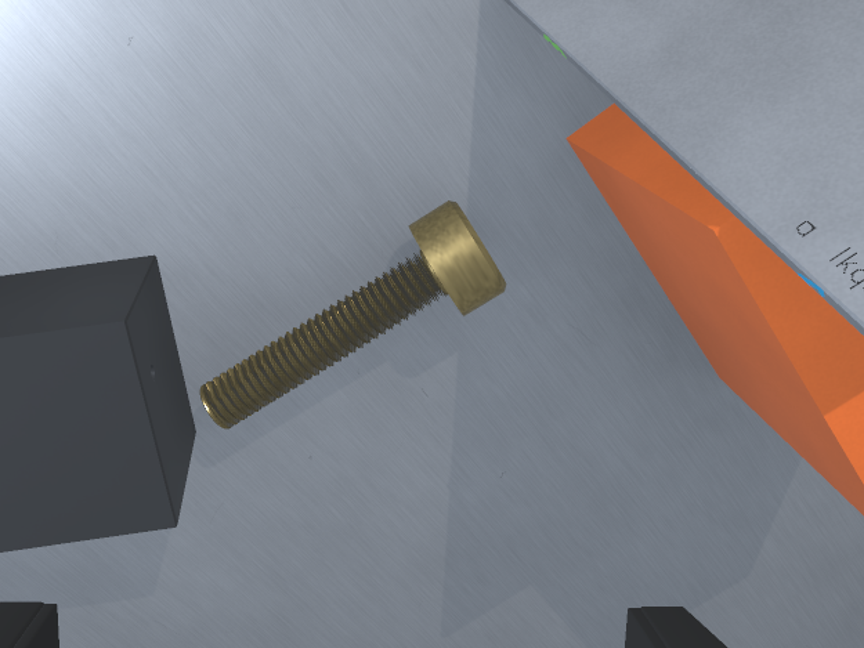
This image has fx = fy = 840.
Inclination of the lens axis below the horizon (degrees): 65
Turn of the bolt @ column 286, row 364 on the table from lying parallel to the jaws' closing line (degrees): 33
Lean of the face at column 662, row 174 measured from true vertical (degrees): 0
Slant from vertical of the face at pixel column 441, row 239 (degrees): 43
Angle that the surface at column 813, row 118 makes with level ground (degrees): 63
